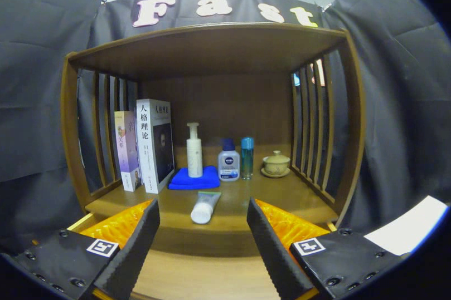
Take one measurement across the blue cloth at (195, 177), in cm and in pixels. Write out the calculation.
Real size ≈ 12.9 cm
Edge pixels: (170, 180), (218, 176)
Size in pixels = sqrt((218 - 170)^2 + (180 - 176)^2) = 48 px
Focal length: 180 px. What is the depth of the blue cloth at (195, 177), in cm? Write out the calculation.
Distance from the camera = focal length * real size / size in pixels = 180 * 12.9 / 48 = 48.4 cm
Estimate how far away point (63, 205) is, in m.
0.62
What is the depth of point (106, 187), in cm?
40.6
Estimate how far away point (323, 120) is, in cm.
36.1
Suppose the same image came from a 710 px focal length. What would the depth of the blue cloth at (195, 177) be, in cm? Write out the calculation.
Distance from the camera = focal length * real size / size in pixels = 710 * 12.9 / 48 = 190.8 cm
